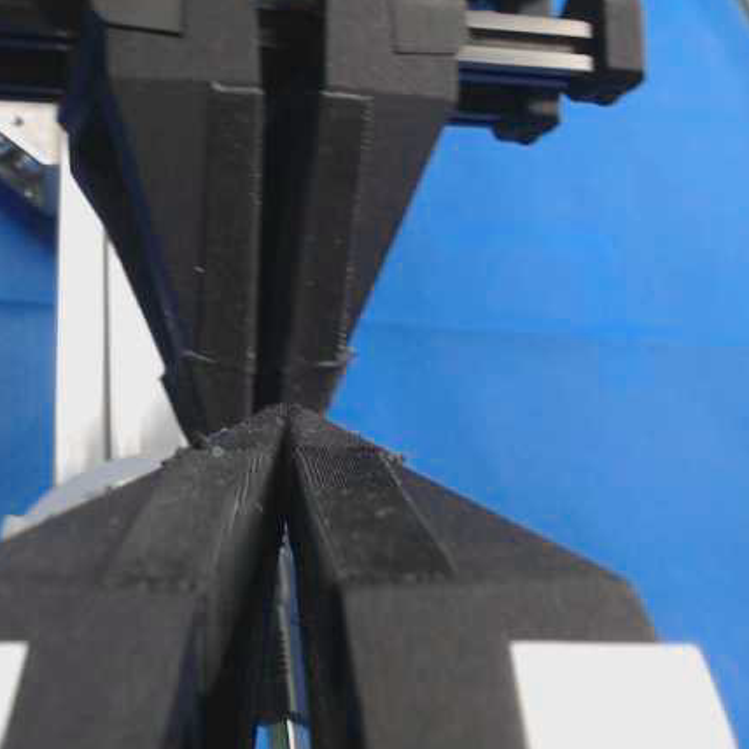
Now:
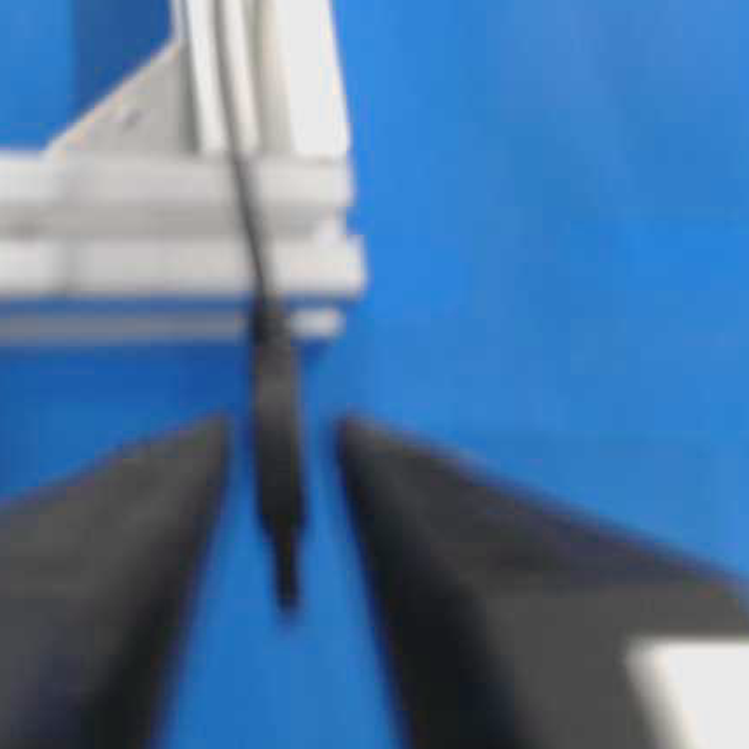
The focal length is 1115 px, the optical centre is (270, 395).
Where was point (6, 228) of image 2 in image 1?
out of view
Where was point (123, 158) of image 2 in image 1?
out of view
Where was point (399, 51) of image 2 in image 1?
out of view
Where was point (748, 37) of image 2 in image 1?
out of view
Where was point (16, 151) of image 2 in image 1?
out of view
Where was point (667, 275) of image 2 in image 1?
out of view
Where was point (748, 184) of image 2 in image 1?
out of view
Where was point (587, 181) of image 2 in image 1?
out of view
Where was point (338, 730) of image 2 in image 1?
out of view
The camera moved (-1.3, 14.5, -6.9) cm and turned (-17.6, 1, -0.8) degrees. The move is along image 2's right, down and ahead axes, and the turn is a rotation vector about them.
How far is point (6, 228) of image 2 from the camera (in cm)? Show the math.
Same point in image 1: out of view, so can't triangulate
Estimated depth ≈ 19.9 cm
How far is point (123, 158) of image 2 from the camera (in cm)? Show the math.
Same point in image 1: out of view, so can't triangulate
Estimated depth ≈ 20.4 cm
